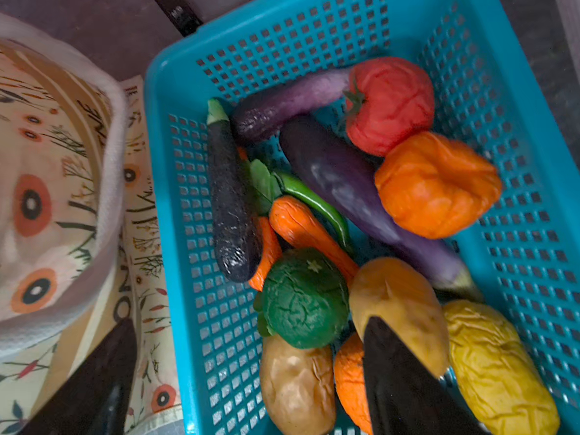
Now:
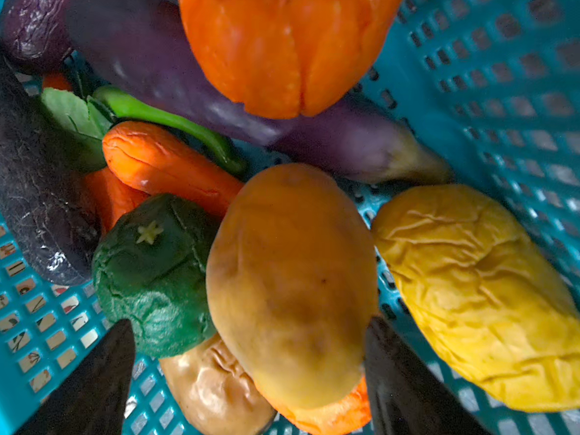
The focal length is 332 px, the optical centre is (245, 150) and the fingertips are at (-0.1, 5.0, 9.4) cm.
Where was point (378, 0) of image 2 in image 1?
[485, 204]
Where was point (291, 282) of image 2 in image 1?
[418, 313]
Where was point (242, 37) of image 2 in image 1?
[428, 196]
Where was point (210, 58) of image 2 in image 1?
[402, 195]
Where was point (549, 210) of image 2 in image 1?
[541, 333]
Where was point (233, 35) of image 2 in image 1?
[424, 193]
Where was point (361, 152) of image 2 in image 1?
[441, 267]
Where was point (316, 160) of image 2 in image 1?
[412, 263]
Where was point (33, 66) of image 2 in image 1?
[241, 141]
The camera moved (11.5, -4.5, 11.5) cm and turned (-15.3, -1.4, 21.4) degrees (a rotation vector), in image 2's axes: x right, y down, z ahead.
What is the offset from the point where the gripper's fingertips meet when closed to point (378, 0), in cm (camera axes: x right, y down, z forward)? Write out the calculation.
Match in image 1: (485, 204)
Lens distortion: small
Corrected for the turn = (485, 204) rotated by (15.3, 1.4, -21.4) degrees = (491, 20)
Shift in x = 491 - 378 = 113 px
Pixels from centre = 491 - 245 = 246 px
Depth = (focal length × move right - pixels from centre × move ahead) / shift = (332 × 11.5 - 246 × 11.5) / 113 = (3818 - 2829) / 113 = 989 / 113 = 8.8 cm
Right of the camera ≈ 3.5 cm
Down from the camera ≈ -3.7 cm
From the fingertips = (right, down, depth) - fingertips = (3.5, -3.7, 8.8) - (-0.1, 5.0, 9.4) = (3.6, -8.7, -0.6) cm
Would closing now pinch that exact spot? no
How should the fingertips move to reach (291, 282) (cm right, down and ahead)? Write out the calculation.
Match in image 1: (418, 313)
Lens distortion: small
Corrected for the turn = (418, 313) rotated by (15.3, 1.4, -21.4) degrees = (447, 147)
Shift in x = 447 - 291 = 156 px
Pixels from centre = 447 - 245 = 202 px
Depth = (focal length × move right - pixels from centre × move ahead) / shift = (332 × 11.5 - 202 × 11.5) / 156 = (3818 - 2323) / 156 = 1495 / 156 = 9.6 cm
Right of the camera ≈ 1.3 cm
Down from the camera ≈ 3.6 cm
From the fingertips = (right, down, depth) - fingertips = (1.3, 3.6, 9.6) - (-0.1, 5.0, 9.4) = (1.4, -1.4, 0.2) cm
Would closing now pinch that exact spot? maybe
